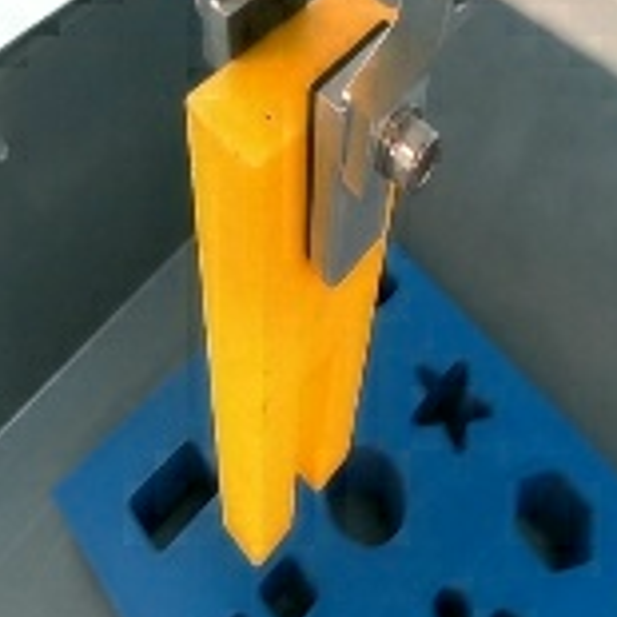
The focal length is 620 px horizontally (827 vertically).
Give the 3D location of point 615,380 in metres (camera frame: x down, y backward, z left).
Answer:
(0.032, -0.382, -0.184)

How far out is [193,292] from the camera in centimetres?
43.4

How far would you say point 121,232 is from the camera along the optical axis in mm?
409

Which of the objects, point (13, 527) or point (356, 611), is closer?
point (356, 611)

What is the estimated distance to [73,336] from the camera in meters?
0.40

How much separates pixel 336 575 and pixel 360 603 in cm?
1.5

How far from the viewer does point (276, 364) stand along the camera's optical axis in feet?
0.55

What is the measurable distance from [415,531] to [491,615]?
0.04 metres

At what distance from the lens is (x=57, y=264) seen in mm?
378

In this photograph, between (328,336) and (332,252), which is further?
(328,336)

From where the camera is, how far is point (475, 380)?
359mm

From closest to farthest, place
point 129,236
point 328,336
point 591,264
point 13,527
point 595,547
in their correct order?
point 328,336, point 595,547, point 13,527, point 591,264, point 129,236

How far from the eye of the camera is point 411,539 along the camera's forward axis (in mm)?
314

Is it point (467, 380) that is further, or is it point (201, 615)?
point (467, 380)

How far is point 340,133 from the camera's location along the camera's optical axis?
0.12 meters

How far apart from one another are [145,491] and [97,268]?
13.4 centimetres

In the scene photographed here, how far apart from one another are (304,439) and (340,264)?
0.244 feet

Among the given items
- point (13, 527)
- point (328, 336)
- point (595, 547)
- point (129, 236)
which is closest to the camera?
point (328, 336)

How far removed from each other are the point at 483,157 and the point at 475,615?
0.22m

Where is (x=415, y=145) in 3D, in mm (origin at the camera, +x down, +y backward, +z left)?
(-23, -119, -20)

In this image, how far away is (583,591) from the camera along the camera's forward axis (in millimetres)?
309

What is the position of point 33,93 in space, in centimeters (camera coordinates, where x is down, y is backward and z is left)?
(-8.9, -33.6, 15.2)

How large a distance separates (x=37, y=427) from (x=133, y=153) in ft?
0.47
